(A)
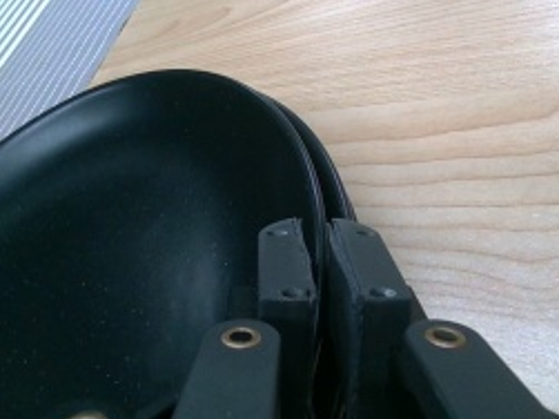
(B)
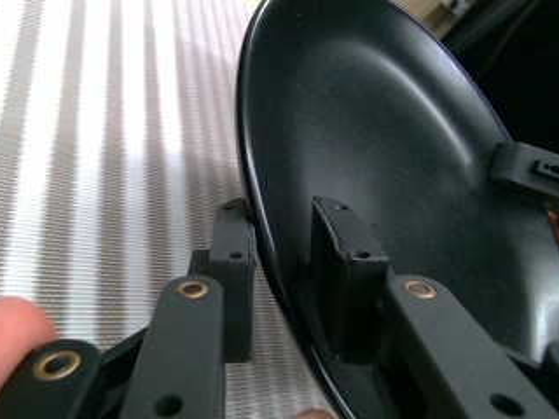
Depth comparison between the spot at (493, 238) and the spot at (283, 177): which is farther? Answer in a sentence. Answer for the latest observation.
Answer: Comparing the spot at (493, 238) with the spot at (283, 177), the object at greater depth is the spot at (493, 238).
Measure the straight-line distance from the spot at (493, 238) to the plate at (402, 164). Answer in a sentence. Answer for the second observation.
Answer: The spot at (493, 238) and the plate at (402, 164) are 6.5 cm apart.
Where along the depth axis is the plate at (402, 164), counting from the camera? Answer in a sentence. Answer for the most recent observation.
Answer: The plate at (402, 164) appears at a camera distance of 19.9 cm.
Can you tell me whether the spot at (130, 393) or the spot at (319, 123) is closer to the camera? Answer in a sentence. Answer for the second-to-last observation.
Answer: Between the spot at (130, 393) and the spot at (319, 123), the one more in the foreground is the spot at (130, 393).
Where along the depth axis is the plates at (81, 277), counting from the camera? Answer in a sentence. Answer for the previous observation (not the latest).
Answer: The plates at (81, 277) appear at a camera distance of 18.7 cm.
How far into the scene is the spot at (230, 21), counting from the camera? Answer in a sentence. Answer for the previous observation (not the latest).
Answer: The range from the camera to the spot at (230, 21) is 28.9 cm.
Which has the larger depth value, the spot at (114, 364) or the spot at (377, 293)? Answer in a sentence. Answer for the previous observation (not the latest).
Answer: Between the spot at (114, 364) and the spot at (377, 293), the greater distance from the camera belongs to the spot at (114, 364).
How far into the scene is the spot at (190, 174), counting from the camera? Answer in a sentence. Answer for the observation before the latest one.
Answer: The distance from the camera to the spot at (190, 174) is 18.3 cm.
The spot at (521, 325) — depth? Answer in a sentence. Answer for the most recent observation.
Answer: The distance from the camera to the spot at (521, 325) comes out to 18.8 cm.
